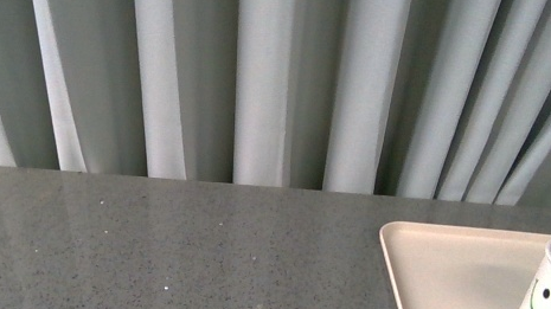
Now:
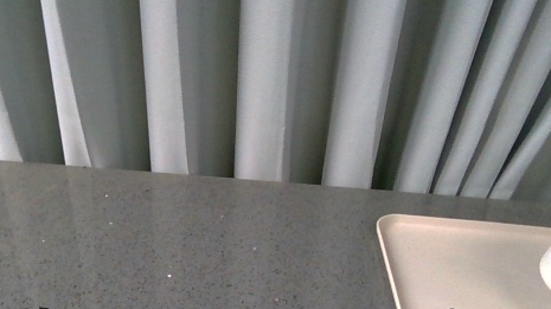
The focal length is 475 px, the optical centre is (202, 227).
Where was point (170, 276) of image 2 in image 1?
[166, 288]
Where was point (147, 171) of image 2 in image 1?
[144, 176]
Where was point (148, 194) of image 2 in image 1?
[145, 201]
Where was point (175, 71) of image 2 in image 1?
[172, 74]
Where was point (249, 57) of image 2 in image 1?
[248, 59]
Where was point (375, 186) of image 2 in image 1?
[377, 191]
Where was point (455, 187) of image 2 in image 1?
[460, 192]
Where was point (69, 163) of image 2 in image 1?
[64, 169]
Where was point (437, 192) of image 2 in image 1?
[442, 197]
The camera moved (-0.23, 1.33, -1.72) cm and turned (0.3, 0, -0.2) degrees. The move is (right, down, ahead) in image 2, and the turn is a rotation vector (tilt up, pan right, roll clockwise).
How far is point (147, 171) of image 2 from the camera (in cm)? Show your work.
Match in image 1: (144, 176)
Lens distortion: small
With the camera's turn undone = (144, 176) rotated by (-0.3, 0, 0.2) degrees = (144, 178)
Shift in y = 178 − 171 = 7 px, too small to triangulate
Depth ≈ 75.6 cm
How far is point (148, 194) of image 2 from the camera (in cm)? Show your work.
Match in image 1: (145, 201)
Lens distortion: small
With the camera's turn undone = (145, 201) rotated by (-0.3, 0, 0.2) degrees = (145, 203)
Shift in y = 203 − 194 = 9 px, too small to triangulate
Depth ≈ 66.0 cm
